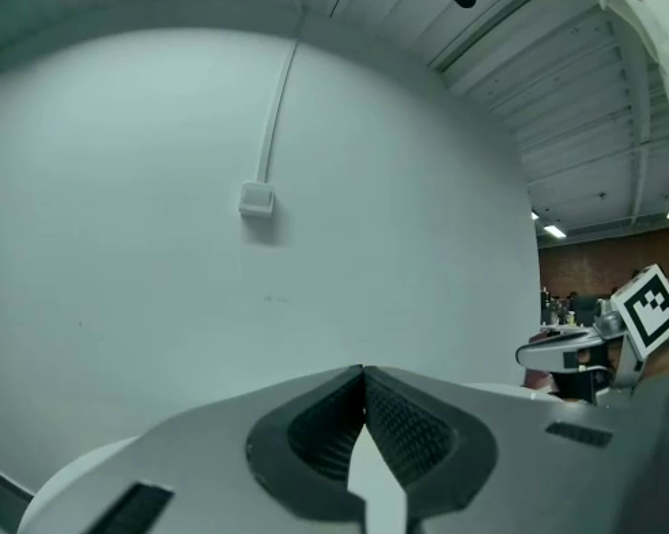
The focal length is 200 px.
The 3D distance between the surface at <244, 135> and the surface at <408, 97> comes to 877 millimetres.
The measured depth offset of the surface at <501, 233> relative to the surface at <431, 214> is 198 millimetres.
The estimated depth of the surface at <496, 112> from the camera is 1204 millimetres.
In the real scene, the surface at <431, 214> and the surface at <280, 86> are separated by 812 millimetres, point to point.
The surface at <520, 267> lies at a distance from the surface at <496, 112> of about 1404 millimetres.
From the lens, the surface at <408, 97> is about 859 millimetres away.
